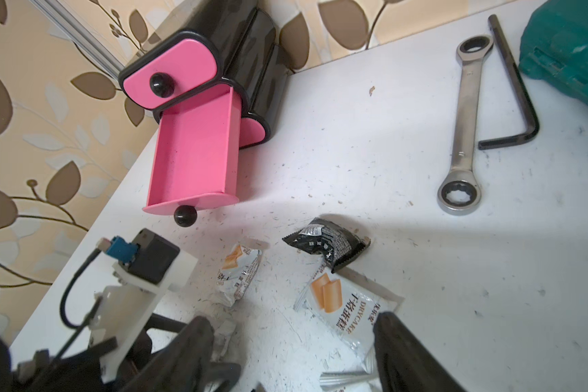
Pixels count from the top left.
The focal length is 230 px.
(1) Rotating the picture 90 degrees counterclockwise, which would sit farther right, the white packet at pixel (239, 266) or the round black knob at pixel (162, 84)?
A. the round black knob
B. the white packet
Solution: B.
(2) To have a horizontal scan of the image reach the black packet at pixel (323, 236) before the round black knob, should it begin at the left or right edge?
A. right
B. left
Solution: A.
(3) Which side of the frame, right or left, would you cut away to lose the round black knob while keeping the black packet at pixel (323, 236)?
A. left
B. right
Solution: A.
